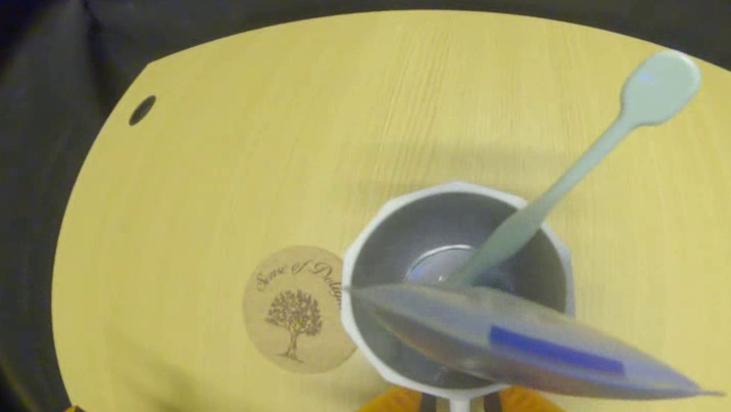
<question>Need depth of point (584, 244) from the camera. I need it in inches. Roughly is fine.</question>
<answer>~7 in</answer>
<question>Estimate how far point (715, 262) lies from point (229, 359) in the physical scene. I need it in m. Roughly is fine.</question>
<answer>~0.37 m</answer>
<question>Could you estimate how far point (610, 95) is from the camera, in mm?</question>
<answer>~212 mm</answer>
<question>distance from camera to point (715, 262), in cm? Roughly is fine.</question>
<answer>~13 cm</answer>
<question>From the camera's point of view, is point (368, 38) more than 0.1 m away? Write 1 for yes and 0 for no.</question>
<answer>1</answer>
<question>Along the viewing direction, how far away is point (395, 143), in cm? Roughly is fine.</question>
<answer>~24 cm</answer>
